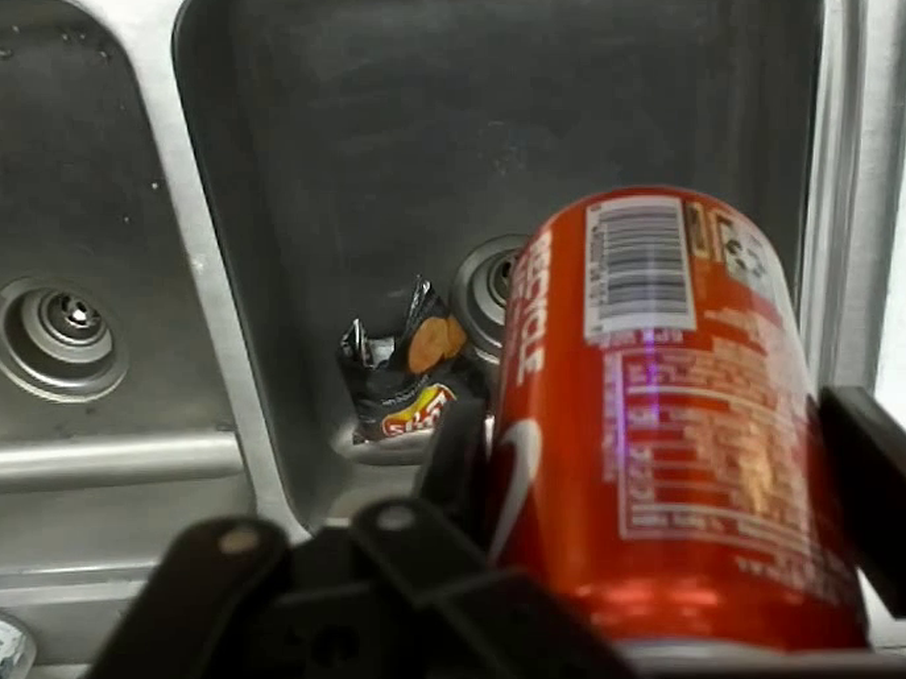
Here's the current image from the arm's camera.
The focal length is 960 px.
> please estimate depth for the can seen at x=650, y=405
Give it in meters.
about 0.136m
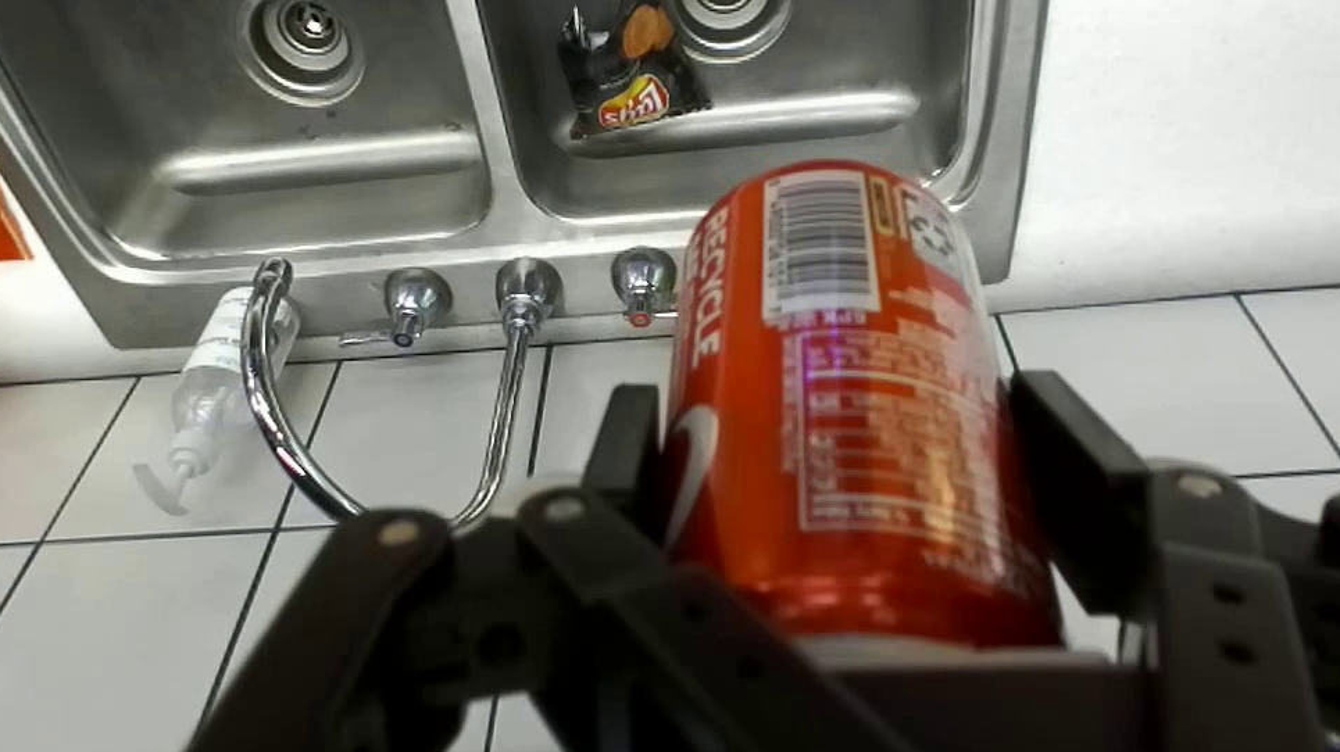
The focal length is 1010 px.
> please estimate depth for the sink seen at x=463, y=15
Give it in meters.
about 0.747m
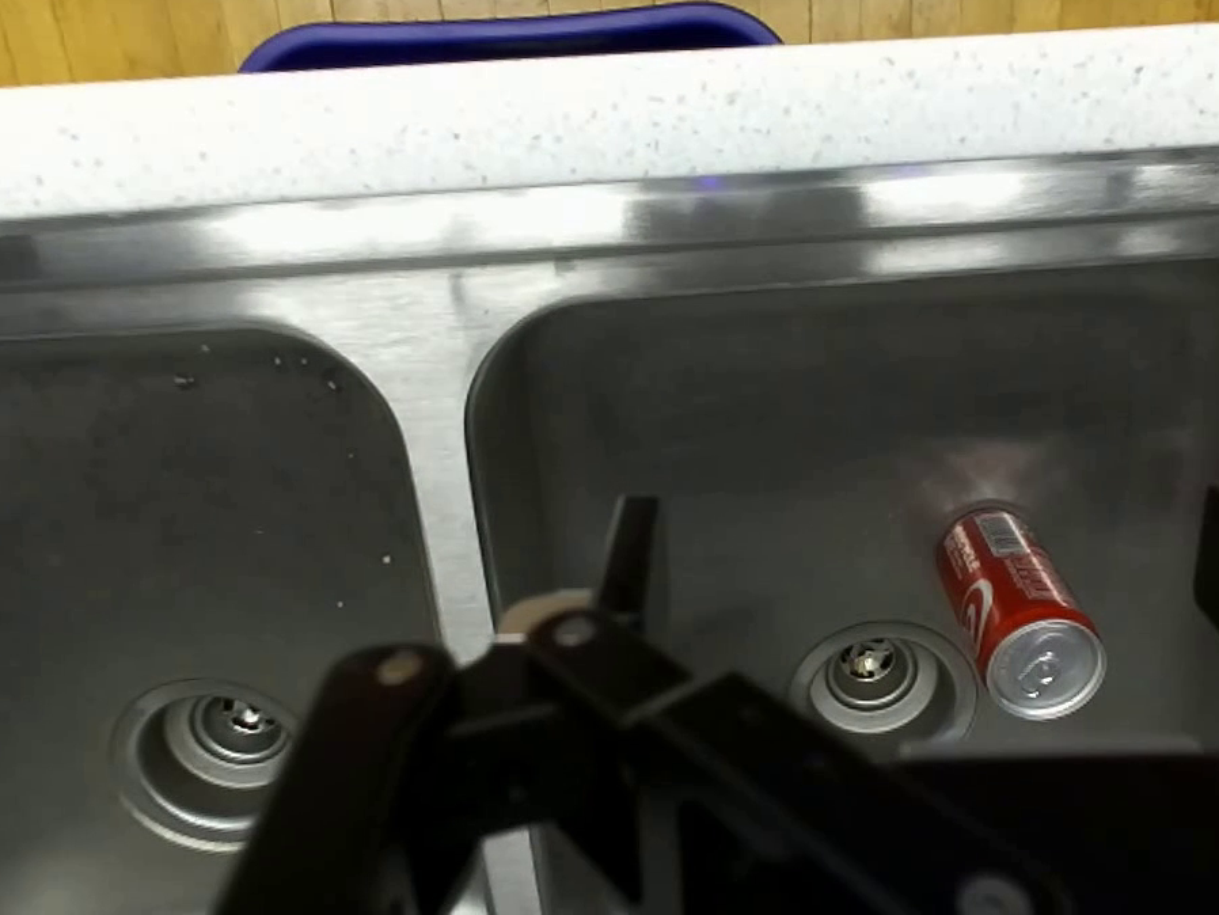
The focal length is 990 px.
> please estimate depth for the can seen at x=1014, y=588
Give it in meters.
about 0.466m
